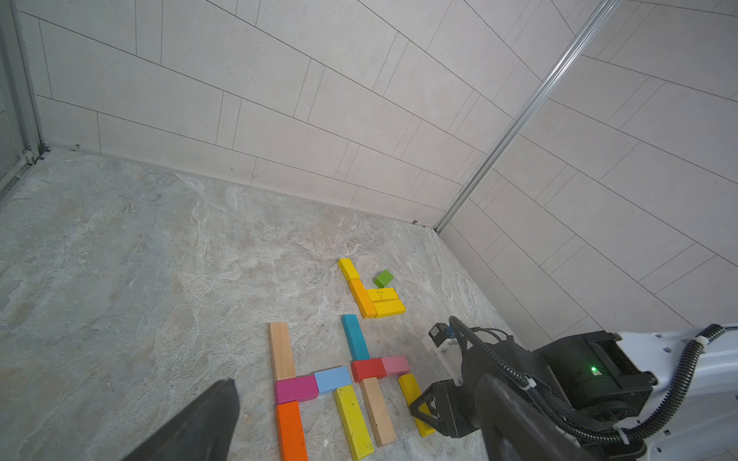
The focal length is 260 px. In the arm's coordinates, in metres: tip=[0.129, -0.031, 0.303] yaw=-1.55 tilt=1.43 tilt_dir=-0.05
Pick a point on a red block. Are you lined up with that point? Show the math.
Red block: pixel (365, 368)
Where the gripper would land if lowered straight down: below the picture
Gap right in the picture ≈ 0.156 m
Gap up in the picture ≈ 0.192 m
Picture right, in the arm's axes = (cos(yaw), sin(yaw)) = (cos(-1.55), sin(-1.55)) = (0.021, -1.000)
Picture up, in the arm's axes = (-sin(yaw), cos(yaw)) = (1.000, 0.021)
Move = gap right * picture right + gap up * picture up = 0.156 * (0.021, -1.000) + 0.192 * (1.000, 0.021) = (0.195, -0.152) m
Goal = tip + move = (0.129, -0.031) + (0.195, -0.152) = (0.324, -0.183) m
Length of the move = sqrt(0.195^2 + (-0.152)^2) = 0.247 m
Lined up (within 0.02 m)? 0.247 >= 0.02, so no
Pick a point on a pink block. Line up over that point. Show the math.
Pink block: pixel (293, 389)
Where the gripper would land if lowered straight down: below the picture
Gap right in the picture ≈ 0.039 m
Gap up in the picture ≈ 0.131 m
Picture right, in the arm's axes = (cos(yaw), sin(yaw)) = (cos(-1.55), sin(-1.55)) = (0.021, -1.000)
Picture up, in the arm's axes = (-sin(yaw), cos(yaw)) = (1.000, 0.021)
Move = gap right * picture right + gap up * picture up = 0.039 * (0.021, -1.000) + 0.131 * (1.000, 0.021) = (0.132, -0.036) m
Goal = tip + move = (0.129, -0.031) + (0.132, -0.036) = (0.261, -0.067) m
Length of the move = sqrt(0.132^2 + (-0.036)^2) = 0.137 m
Lined up before moving (within 0.02 m)? 0.137 >= 0.02, so no
